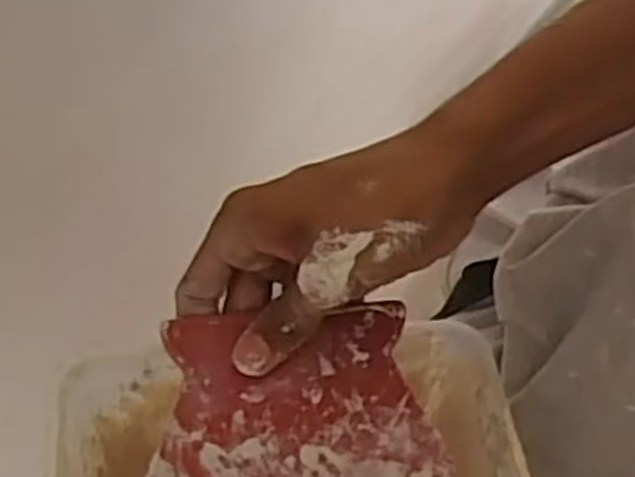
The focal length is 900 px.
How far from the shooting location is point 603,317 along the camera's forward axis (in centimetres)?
39.6

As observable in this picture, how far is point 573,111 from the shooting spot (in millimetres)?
370

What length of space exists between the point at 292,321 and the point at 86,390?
0.113 meters

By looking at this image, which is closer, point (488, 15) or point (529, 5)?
point (488, 15)

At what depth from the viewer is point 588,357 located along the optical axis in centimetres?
39.3

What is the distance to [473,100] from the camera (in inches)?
14.02

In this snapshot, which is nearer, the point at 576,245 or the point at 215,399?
the point at 215,399

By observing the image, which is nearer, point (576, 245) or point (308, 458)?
point (308, 458)

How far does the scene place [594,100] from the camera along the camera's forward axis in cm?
37.1

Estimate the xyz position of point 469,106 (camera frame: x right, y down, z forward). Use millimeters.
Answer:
(59, -52, 355)

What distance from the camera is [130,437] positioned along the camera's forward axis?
448mm

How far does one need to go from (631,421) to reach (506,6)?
4.451ft

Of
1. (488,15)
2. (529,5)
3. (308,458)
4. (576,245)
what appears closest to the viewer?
(308,458)

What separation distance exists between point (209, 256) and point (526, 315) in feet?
0.502

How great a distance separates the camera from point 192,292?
38.8 centimetres

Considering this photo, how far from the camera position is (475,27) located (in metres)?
1.550

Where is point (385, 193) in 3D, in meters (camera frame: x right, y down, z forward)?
(0.026, -0.017, 0.344)

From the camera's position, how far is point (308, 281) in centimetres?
34.1

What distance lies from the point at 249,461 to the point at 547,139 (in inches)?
7.10

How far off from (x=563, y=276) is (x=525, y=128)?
8.9cm

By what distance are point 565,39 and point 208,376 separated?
20.1 cm

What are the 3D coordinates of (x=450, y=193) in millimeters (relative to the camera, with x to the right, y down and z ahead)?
(51, -17, 347)

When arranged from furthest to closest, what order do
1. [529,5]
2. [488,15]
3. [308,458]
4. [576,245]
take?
[529,5], [488,15], [576,245], [308,458]
